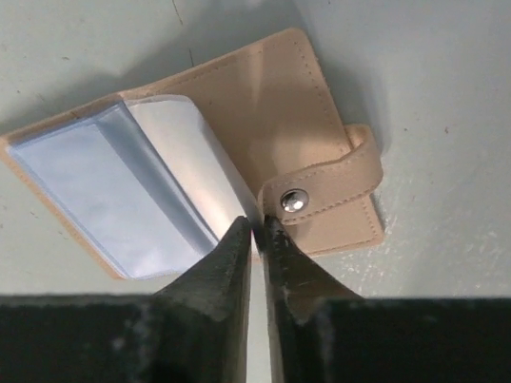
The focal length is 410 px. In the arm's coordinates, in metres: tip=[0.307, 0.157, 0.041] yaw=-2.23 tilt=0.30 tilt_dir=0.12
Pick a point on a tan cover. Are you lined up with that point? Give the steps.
Tan cover: at (259, 93)
Going straight down, the gripper lands at: (265, 196)
Offset right in the picture ≈ -0.004 m
Offset up in the picture ≈ 0.041 m
Picture right, in the arm's axes = (cos(yaw), sin(yaw)) = (cos(-2.23), sin(-2.23)) = (-0.612, -0.790)
Picture up, in the arm's axes = (-sin(yaw), cos(yaw)) = (0.790, -0.612)
Move = offset right * picture right + offset up * picture up = -0.004 * (-0.612, -0.790) + 0.041 * (0.790, -0.612) = (0.035, -0.022) m
Goal = tip + move = (0.307, 0.157) + (0.035, -0.022) = (0.342, 0.135) m
Length of the move = sqrt(0.035^2 + (-0.022)^2) = 0.041 m
Lined up (within 0.02 m)? 0.041 >= 0.02, so no
